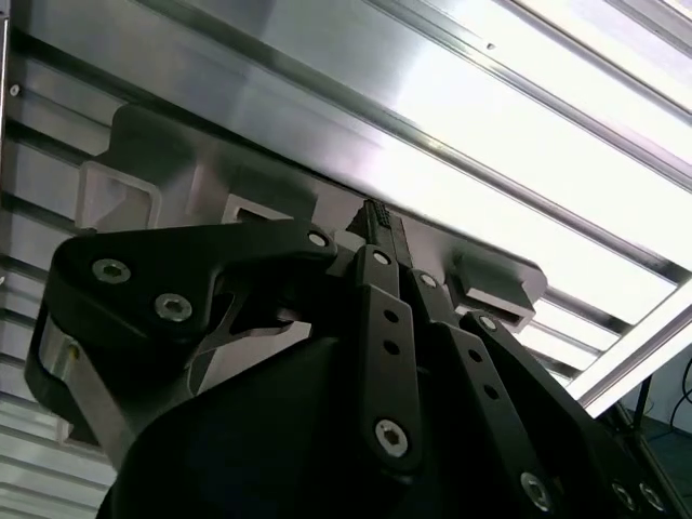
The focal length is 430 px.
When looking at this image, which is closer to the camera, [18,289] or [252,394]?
[252,394]

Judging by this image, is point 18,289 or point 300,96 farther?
point 18,289

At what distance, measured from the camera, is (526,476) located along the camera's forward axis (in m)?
0.068

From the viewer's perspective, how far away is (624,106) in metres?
0.174

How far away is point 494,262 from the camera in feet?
0.688

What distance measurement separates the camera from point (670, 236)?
20.4 centimetres

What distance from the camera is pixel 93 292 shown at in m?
0.071

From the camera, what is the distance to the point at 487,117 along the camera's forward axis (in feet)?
0.584

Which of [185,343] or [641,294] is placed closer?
[185,343]

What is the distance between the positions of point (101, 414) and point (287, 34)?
0.484 ft

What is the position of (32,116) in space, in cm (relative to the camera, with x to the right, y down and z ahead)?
(-13.8, -6.2, 18.8)

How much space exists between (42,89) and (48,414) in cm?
23.1

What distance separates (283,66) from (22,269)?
0.185 m

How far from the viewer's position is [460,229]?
0.678 ft

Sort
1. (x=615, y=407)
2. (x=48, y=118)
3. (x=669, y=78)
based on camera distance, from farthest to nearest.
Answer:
(x=615, y=407) → (x=48, y=118) → (x=669, y=78)

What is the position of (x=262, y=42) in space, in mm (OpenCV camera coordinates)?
(-32, -84, 167)

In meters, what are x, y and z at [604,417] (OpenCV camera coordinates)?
(0.685, 0.427, 1.116)

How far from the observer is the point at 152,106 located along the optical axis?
0.183m

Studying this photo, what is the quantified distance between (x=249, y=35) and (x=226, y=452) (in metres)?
0.157

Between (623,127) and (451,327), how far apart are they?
13.7cm

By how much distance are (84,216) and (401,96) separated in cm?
13.3

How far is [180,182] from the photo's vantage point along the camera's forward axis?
0.173m

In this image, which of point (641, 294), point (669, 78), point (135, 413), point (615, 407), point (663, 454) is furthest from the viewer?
point (663, 454)
